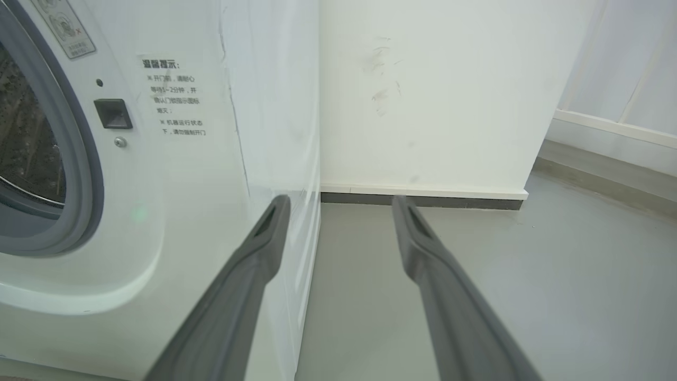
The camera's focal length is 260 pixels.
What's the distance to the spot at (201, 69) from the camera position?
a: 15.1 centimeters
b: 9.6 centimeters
a: 15.1 centimeters
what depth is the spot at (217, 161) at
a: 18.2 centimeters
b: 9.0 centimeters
a: 18.2 centimeters
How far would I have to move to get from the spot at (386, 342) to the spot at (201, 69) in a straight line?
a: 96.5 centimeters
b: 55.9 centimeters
b: 55.9 centimeters
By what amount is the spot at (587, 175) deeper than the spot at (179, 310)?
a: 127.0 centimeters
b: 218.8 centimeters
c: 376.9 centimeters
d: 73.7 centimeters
d: 73.7 centimeters
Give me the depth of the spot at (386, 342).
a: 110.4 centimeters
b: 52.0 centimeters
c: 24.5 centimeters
b: 52.0 centimeters
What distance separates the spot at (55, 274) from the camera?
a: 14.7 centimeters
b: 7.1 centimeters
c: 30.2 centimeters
c: 30.2 centimeters
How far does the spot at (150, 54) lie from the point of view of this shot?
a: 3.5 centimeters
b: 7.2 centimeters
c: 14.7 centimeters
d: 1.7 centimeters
c: 14.7 centimeters
